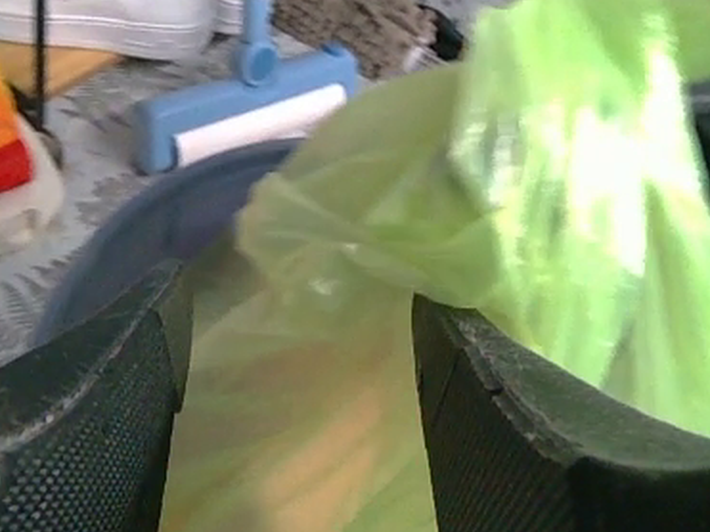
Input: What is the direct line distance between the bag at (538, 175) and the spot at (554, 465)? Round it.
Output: Somewhere around 0.06 meters.
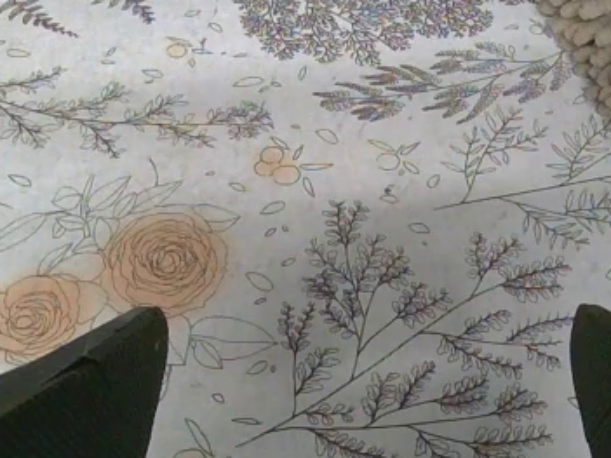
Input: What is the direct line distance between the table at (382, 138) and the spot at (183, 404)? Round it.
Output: Somewhere around 0.11 meters.
